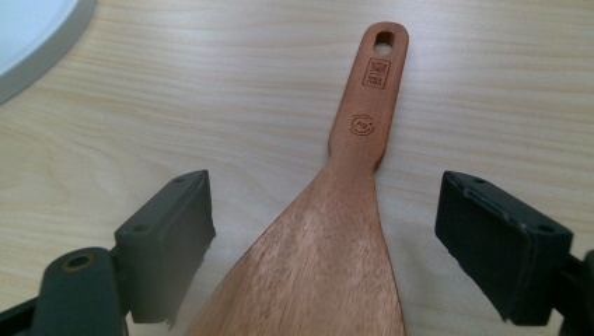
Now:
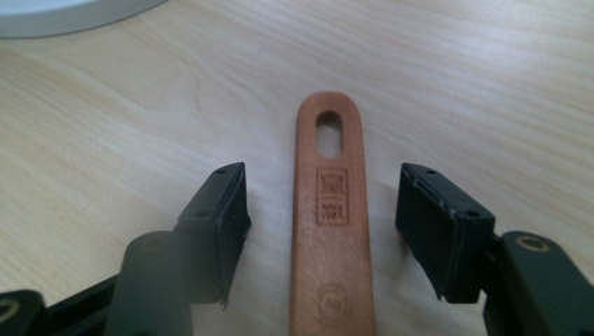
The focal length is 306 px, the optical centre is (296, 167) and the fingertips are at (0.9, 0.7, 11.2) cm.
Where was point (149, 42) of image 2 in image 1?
[5, 131]
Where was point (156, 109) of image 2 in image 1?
[13, 187]
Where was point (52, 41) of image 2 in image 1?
out of view
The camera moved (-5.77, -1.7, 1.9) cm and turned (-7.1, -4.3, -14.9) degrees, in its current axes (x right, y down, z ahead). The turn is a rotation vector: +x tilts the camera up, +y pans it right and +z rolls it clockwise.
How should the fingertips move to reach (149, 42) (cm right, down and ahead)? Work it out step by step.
Match in image 1: (5, 131)
Lens distortion: small
Corrected for the turn = (5, 131) rotated by (7.1, 4.3, 14.9) degrees = (59, 26)
Shift in x = 59 - 149 = -90 px
Pixels from centre = 59 - 296 = -237 px
Depth = (focal length * move right - pixels from centre * move ahead) / shift = (306 * (-5.77) - (-237) * 1.9) / (-90) = (-1765.62 - (-450.3)) / (-90) = -1315.32 / (-90) = 14.6 cm
Right of the camera ≈ -7.2 cm
Down from the camera ≈ -6.1 cm
From the fingertips = (right, down, depth) - fingertips = (-7.2, -6.1, 14.6) - (0.9, 0.7, 11.2) = (-8.1, -6.8, 3.4) cm
If I closed now, would that point be between the fingertips? no
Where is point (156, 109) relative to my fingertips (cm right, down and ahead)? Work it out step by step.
Match in image 1: (13, 187)
Lens distortion: small
Corrected for the turn = (13, 187) rotated by (7.1, 4.3, 14.9) degrees = (58, 82)
Shift in x = 58 - 156 = -98 px
Pixels from centre = 58 - 296 = -238 px
Depth = (focal length * move right - pixels from centre * move ahead) / shift = (306 * (-5.77) - (-238) * 1.9) / (-98) = (-1765.62 - (-452.2)) / (-98) = -1313.42 / (-98) = 13.4 cm
Right of the camera = (x - centre x) * depth / focal length = (156 - 296) * 13.4 / 306 = -6.1 cm
Down from the camera = (y - centre y) * depth / focal length = (109 - 167) * 13.4 / 306 = -2.5 cm
From the fingertips = (right, down, depth) - fingertips = (-6.1, -2.5, 13.4) - (0.9, 0.7, 11.2) = (-7.0, -3.2, 2.2) cm
If I closed now, would that point be between the fingertips? no
